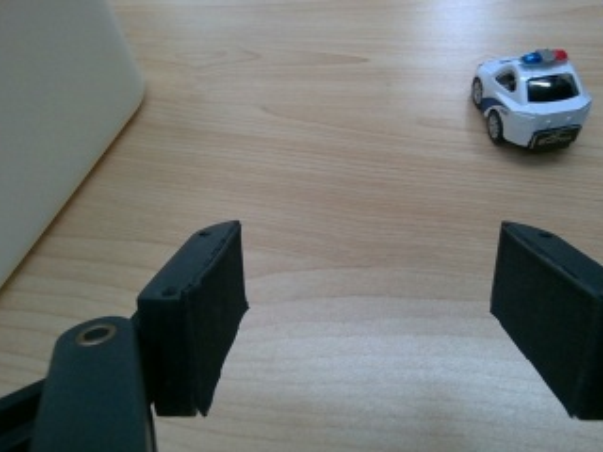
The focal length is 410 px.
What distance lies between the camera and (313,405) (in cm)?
14.7

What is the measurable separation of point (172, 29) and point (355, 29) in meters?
0.135

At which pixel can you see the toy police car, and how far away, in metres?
[532, 98], 0.178 metres

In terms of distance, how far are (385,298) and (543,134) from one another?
0.343ft

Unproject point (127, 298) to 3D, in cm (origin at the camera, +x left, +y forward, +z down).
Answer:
(7.5, 18.4, 3.2)

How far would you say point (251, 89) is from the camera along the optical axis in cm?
25.4

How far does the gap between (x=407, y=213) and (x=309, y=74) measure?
0.120 m

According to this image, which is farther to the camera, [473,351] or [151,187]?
[151,187]

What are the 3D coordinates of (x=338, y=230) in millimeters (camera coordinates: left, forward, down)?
(-17, 187, 2)

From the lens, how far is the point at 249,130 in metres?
0.233

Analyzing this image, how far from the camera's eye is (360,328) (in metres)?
0.160

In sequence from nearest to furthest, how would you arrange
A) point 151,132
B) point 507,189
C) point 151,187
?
point 507,189 → point 151,187 → point 151,132

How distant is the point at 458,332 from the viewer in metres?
0.153

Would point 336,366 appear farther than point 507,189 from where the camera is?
No

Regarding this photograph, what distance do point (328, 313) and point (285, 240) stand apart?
0.135 feet

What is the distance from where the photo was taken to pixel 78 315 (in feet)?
0.599

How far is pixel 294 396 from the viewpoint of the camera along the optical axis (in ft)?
0.492

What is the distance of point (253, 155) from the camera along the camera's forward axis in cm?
22.2
